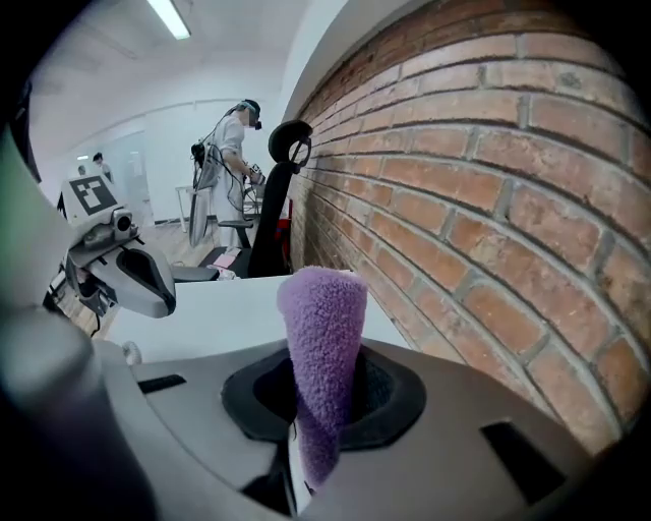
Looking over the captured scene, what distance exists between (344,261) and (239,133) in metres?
1.156

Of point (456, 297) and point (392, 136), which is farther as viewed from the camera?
point (392, 136)

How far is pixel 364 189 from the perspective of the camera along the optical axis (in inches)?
14.21

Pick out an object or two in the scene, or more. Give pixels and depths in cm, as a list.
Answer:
- person [235,131]: 78.8 cm

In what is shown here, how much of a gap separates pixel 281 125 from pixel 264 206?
0.899 ft

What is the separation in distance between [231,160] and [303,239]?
2.535ft

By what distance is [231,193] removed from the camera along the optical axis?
3.265ft

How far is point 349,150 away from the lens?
40.6 centimetres

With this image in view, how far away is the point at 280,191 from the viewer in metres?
0.461

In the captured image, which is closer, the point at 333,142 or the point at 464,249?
the point at 464,249

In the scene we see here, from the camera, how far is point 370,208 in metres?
0.345

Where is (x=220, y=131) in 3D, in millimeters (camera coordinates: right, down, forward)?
(-736, -881, 750)

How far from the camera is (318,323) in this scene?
0.061 m

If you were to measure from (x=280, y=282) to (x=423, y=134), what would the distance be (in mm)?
410

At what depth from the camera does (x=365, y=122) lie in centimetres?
31.8

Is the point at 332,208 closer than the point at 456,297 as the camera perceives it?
No

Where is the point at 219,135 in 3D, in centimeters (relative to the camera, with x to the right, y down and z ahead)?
(-74.4, -85.4, 76.1)

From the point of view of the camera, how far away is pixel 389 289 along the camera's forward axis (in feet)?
0.998
